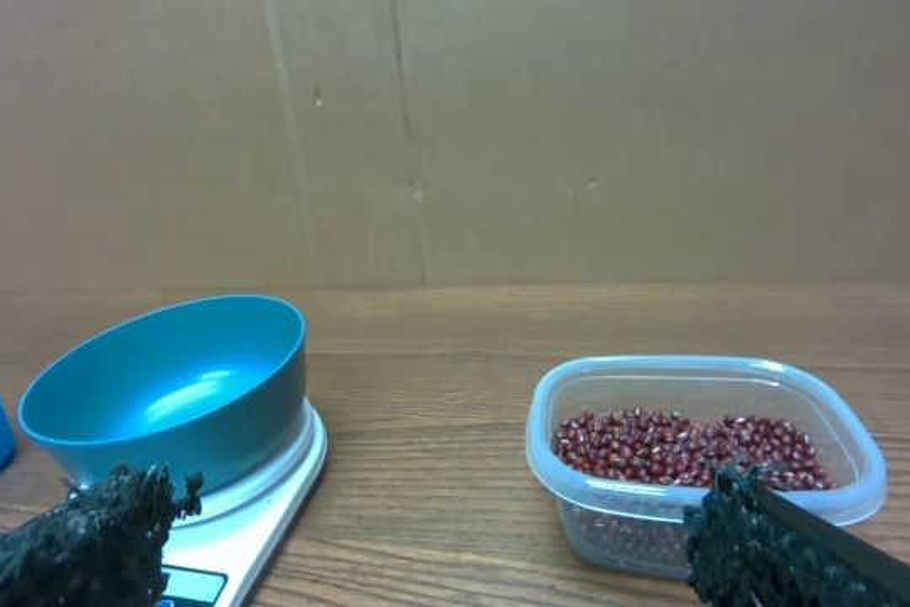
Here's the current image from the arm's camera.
the white scale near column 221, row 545 observed depth: 0.303 m.
required lateral move for the white scale: Left.
